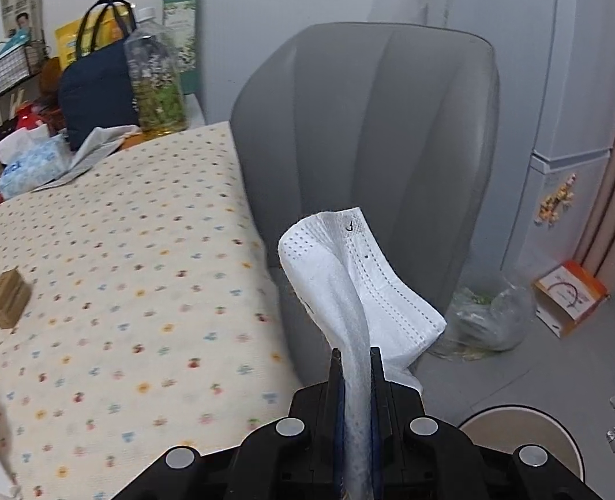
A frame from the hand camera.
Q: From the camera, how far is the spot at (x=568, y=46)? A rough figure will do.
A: 54 cm.
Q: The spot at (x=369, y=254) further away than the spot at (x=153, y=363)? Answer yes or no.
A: No.
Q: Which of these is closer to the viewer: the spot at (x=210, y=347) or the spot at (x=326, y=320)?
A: The spot at (x=326, y=320).
